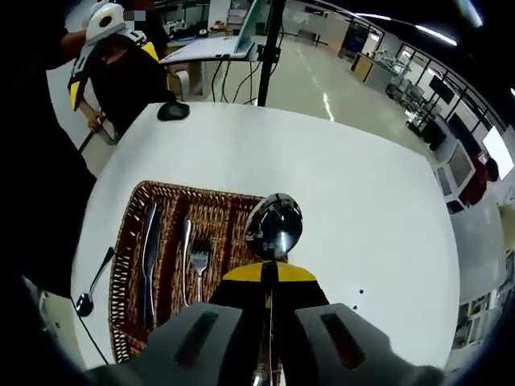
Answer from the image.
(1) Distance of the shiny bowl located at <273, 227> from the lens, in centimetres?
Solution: about 12.5 centimetres
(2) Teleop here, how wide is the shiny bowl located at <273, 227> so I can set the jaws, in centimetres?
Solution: about 5.3 centimetres
